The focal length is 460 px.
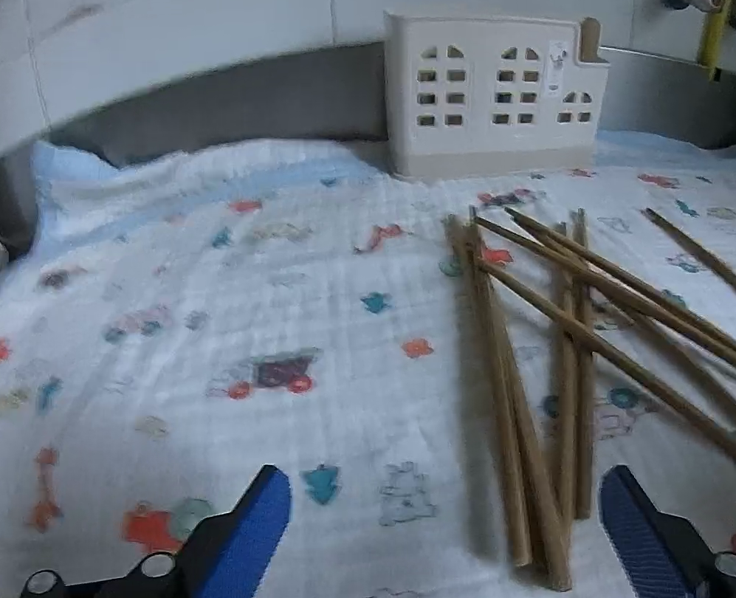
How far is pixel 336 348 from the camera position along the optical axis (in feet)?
0.736

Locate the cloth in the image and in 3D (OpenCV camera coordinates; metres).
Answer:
[146,285], at (-0.158, -0.013, 0.297)

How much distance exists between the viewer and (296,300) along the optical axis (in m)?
0.259

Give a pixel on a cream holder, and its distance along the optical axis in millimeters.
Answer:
(494,93), 327 millimeters

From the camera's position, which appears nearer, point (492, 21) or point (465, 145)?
point (492, 21)

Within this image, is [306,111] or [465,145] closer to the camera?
[465,145]

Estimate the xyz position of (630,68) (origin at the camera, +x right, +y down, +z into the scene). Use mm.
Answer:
(274, -269, 399)

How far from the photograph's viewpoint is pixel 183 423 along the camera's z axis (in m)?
0.197

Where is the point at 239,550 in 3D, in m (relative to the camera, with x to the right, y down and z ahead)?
(-0.028, 0.049, 0.080)

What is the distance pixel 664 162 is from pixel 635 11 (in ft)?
0.618

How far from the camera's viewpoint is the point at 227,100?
15.80 inches

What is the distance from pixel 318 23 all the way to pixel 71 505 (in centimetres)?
42.8

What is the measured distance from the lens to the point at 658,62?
1.285ft

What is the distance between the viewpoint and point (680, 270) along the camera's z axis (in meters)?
0.246

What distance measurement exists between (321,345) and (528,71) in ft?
0.873

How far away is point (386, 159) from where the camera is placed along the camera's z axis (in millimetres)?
406

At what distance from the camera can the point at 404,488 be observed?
0.161 metres

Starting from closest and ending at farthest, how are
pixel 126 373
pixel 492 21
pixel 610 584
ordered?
pixel 610 584, pixel 126 373, pixel 492 21

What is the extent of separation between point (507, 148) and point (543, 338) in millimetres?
212
